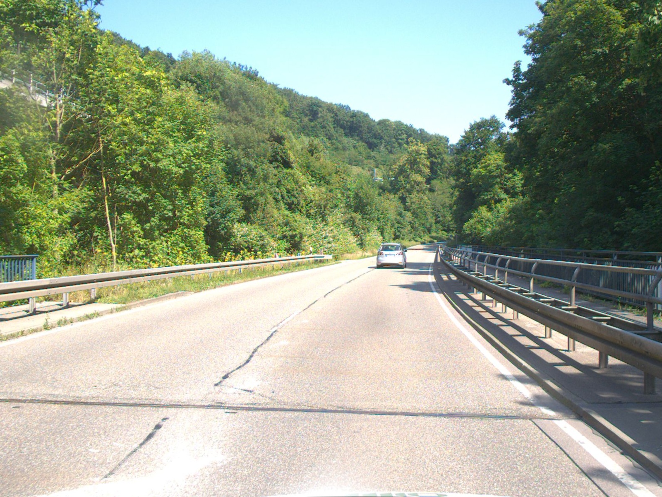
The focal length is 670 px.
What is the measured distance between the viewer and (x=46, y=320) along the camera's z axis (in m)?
11.8

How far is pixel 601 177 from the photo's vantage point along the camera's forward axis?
30334 millimetres

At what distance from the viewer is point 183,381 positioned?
24.7 feet

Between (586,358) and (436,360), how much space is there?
192 cm

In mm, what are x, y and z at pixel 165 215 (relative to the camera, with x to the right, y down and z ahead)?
(-6509, -1256, 26656)

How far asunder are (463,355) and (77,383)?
5.05 meters

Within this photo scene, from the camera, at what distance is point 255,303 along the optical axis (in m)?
16.5

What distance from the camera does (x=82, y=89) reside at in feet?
69.1

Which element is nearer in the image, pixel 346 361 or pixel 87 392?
pixel 87 392

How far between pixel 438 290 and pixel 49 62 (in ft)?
44.1

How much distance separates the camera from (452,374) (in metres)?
8.02

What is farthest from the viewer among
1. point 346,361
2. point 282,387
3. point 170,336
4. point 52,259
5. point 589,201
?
point 589,201

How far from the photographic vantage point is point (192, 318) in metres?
13.3

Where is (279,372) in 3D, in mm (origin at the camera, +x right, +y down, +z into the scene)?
(-609, 1396, 7920)

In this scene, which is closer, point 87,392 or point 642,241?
point 87,392

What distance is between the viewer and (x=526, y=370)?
8.33 m

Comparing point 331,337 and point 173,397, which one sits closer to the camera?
point 173,397

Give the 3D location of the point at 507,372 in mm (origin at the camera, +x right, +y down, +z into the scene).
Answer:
(2184, 1464, 8209)

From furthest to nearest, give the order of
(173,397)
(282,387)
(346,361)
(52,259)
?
(52,259)
(346,361)
(282,387)
(173,397)

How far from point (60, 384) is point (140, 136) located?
17003 mm

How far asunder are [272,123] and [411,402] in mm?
56560

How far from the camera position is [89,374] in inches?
307

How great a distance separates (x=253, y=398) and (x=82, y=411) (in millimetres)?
1598
